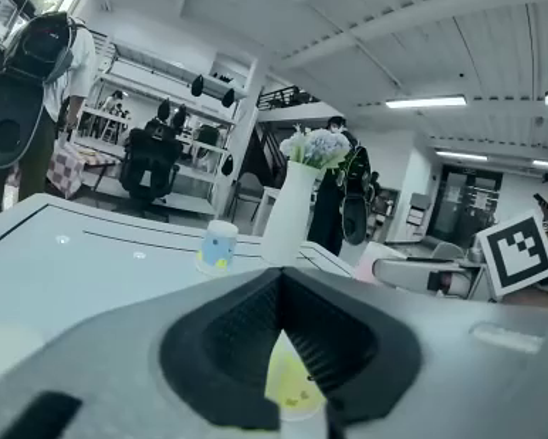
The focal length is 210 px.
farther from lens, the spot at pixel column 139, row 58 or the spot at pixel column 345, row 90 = The spot at pixel column 345, row 90
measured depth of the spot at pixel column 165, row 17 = 6.7 ft
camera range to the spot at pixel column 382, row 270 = 0.8 ft
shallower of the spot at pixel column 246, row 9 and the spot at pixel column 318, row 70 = The spot at pixel column 246, row 9
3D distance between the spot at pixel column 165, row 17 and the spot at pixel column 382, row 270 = 12.6 ft
